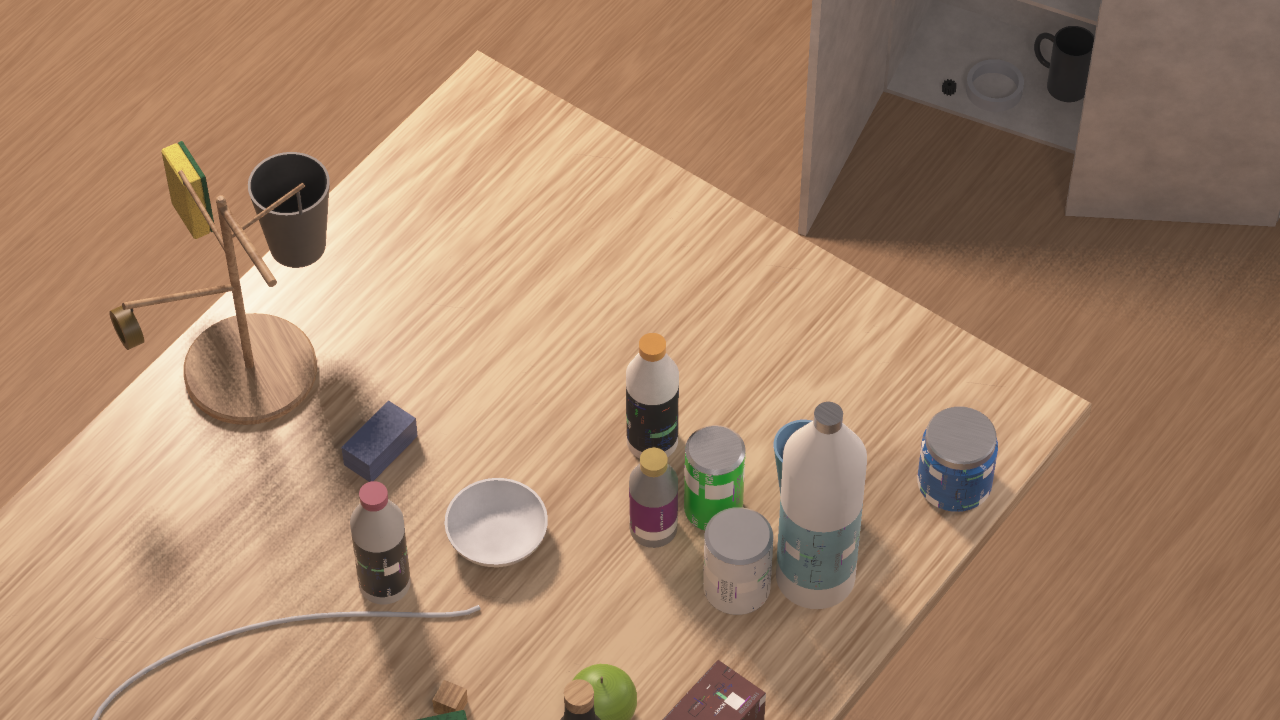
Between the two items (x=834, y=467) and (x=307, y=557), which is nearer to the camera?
(x=834, y=467)

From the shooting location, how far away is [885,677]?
4.477 meters

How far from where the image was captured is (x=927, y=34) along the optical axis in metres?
5.188

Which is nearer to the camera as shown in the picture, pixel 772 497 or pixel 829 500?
pixel 829 500

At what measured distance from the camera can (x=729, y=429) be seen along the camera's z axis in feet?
11.276

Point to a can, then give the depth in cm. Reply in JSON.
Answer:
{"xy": [713, 473], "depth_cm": 340.6}

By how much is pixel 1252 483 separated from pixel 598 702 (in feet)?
5.509

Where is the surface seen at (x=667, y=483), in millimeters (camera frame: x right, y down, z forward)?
(30, 134, 3412)

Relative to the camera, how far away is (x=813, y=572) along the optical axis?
11.101ft

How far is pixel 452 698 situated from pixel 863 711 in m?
1.220

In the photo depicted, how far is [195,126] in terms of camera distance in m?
5.085

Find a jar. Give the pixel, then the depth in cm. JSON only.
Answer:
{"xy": [957, 459], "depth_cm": 344.2}

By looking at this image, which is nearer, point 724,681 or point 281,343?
point 724,681

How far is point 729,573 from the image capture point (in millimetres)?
3369

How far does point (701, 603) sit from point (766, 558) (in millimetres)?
118

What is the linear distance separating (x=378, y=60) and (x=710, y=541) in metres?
1.995

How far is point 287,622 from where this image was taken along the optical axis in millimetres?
3433

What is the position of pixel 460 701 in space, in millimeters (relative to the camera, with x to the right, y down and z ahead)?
(-192, 364, 3349)

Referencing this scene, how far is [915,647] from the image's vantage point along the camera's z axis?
14.783ft
